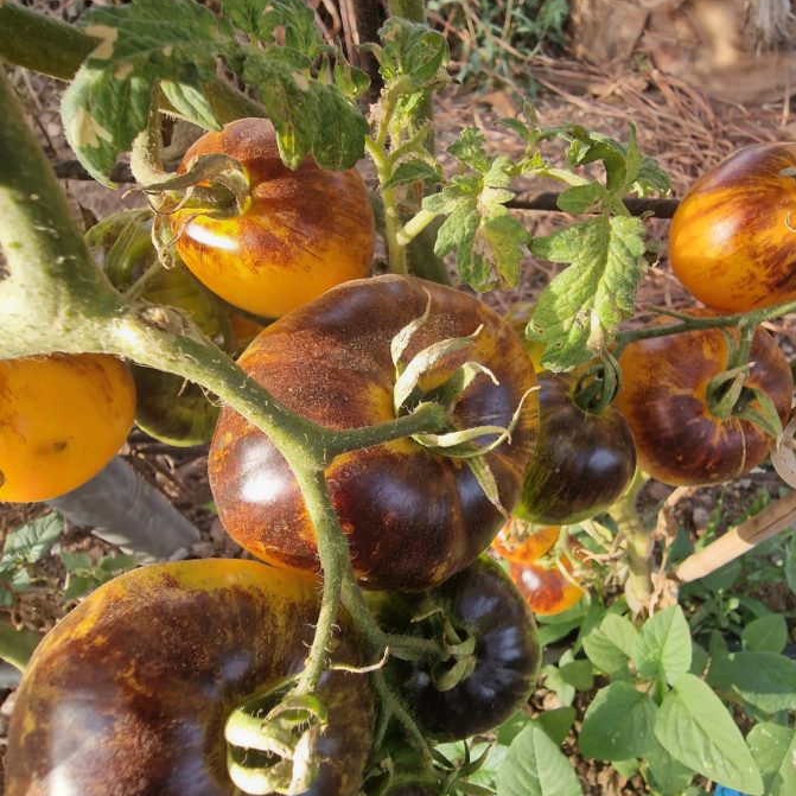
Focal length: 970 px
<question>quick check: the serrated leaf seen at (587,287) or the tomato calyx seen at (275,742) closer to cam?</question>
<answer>the tomato calyx</answer>
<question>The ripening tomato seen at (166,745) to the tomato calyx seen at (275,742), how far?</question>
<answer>0.03 metres</answer>
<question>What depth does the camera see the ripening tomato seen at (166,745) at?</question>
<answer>0.20 metres</answer>
